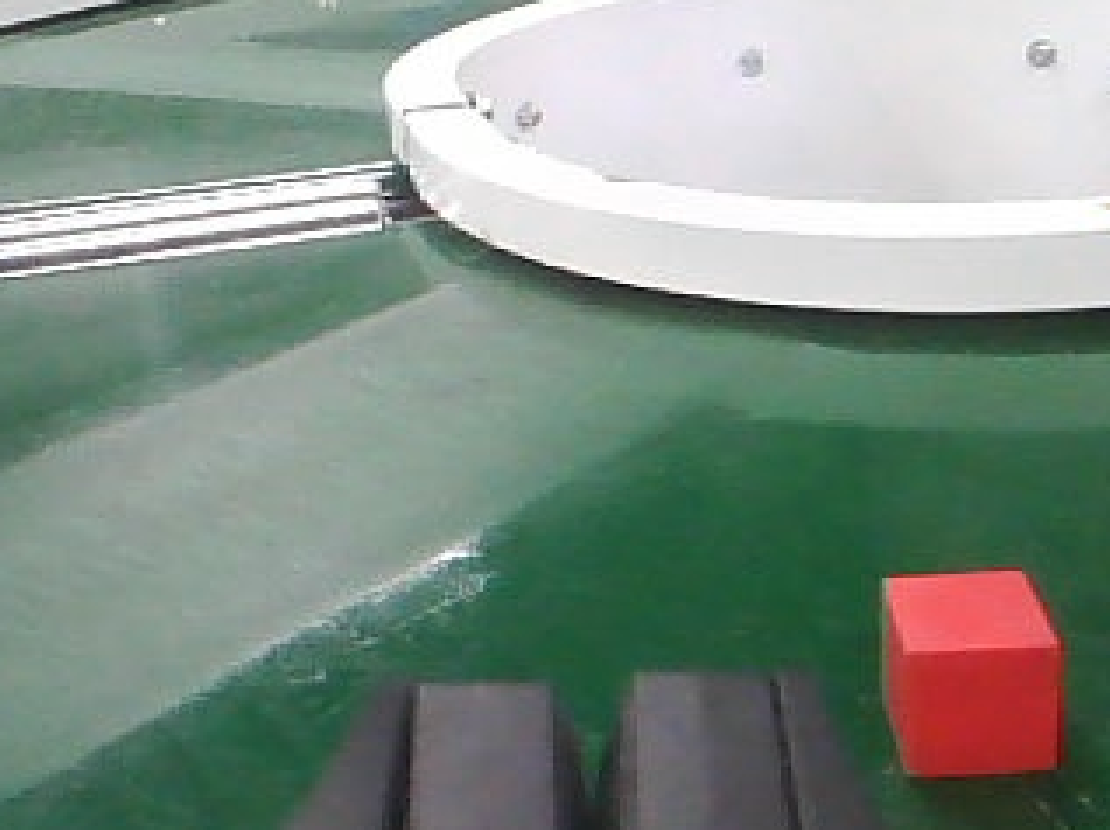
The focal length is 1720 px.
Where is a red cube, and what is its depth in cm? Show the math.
Location: (971, 667)
Opposite edges: (975, 572), (975, 779)
Apparent size = 779 − 572 = 207 px
True size ≈ 4.9 cm
Depth = focal length × true size ÷ apparent size = 1720 × 4.9 ÷ 207 = 40.7 cm
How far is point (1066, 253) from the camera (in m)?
0.65
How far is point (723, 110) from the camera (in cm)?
123.6
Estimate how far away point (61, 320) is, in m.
0.75
